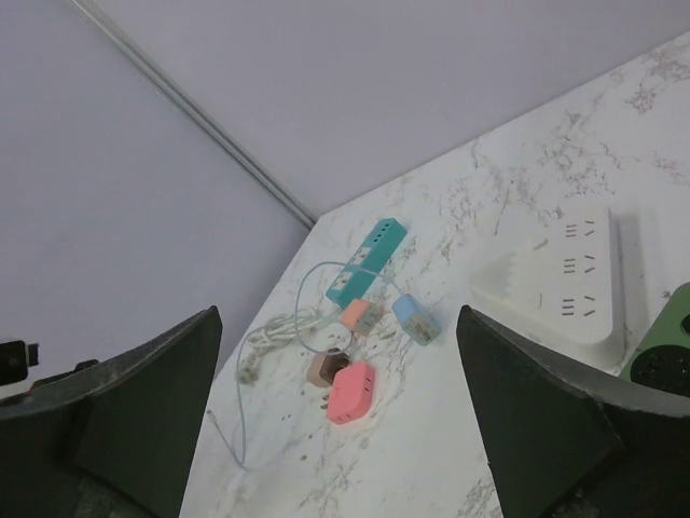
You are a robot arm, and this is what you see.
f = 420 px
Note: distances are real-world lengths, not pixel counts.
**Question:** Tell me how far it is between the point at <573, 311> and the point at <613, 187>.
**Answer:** Looks like 0.178 m.

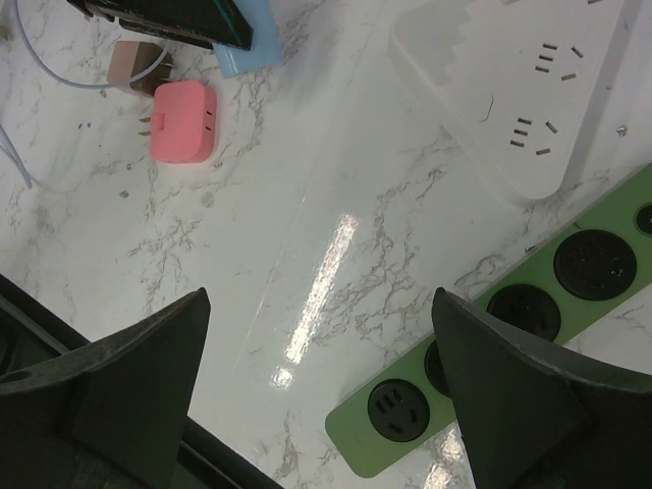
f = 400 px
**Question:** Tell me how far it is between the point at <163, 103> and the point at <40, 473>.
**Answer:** Looks like 0.321 m.

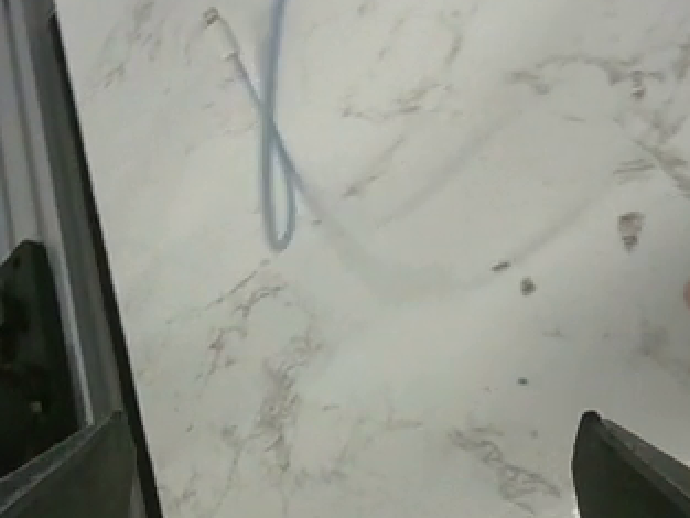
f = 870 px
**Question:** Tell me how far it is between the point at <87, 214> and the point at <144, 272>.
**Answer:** Looks like 0.072 m.

